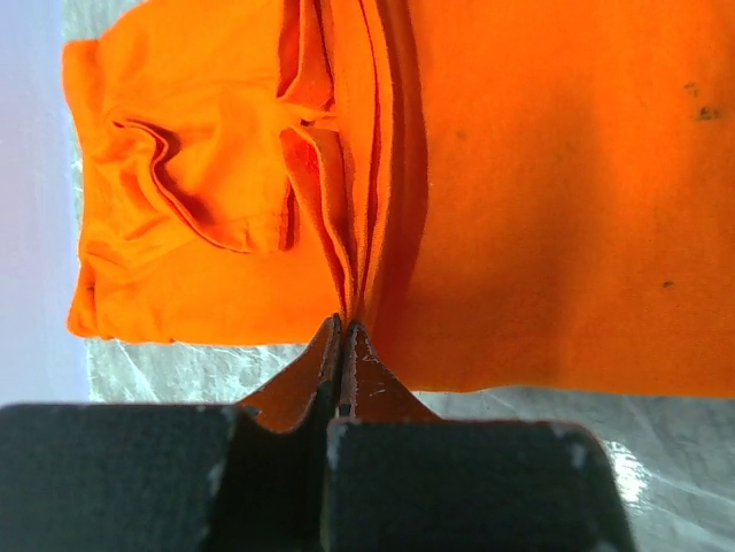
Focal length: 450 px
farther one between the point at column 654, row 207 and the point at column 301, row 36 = The point at column 301, row 36.
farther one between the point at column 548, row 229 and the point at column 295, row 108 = The point at column 295, row 108.
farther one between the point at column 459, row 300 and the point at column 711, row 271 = The point at column 459, row 300.
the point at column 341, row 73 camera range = 17 cm.
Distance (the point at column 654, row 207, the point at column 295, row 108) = 14 cm.
